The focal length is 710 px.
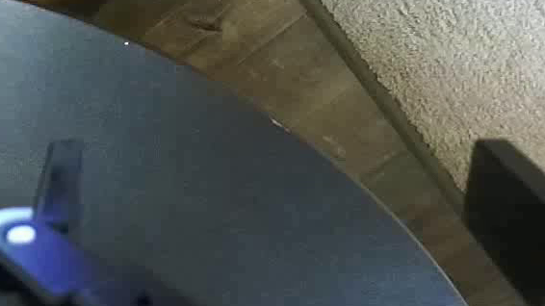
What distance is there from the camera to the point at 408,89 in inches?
47.55

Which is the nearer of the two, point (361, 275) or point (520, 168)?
point (520, 168)

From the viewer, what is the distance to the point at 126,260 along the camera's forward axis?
1.625ft

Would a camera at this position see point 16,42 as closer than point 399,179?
Yes

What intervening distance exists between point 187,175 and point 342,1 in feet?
2.439

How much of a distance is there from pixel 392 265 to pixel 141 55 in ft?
0.740

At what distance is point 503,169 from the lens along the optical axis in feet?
0.515

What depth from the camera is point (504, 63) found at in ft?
3.939

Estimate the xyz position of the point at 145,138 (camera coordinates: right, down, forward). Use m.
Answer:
(-0.086, -0.010, 0.473)

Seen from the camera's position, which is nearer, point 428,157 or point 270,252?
point 270,252

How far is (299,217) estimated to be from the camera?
499 mm

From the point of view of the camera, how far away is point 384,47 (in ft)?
3.887

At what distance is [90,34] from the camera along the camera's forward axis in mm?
449

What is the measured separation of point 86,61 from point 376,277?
25.0cm

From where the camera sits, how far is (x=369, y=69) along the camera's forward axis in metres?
1.191

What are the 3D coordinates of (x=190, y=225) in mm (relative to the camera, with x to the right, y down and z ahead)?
(-58, 51, 494)

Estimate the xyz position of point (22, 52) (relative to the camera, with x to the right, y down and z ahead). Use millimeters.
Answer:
(-165, -67, 448)

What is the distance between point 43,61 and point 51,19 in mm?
29

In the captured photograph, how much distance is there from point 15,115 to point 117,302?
15.78 inches

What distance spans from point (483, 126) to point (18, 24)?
938 mm

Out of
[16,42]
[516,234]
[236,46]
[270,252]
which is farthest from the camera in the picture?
[236,46]

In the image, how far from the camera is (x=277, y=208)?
0.496 metres

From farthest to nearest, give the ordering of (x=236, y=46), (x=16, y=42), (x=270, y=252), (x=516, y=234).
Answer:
(x=236, y=46) → (x=270, y=252) → (x=16, y=42) → (x=516, y=234)
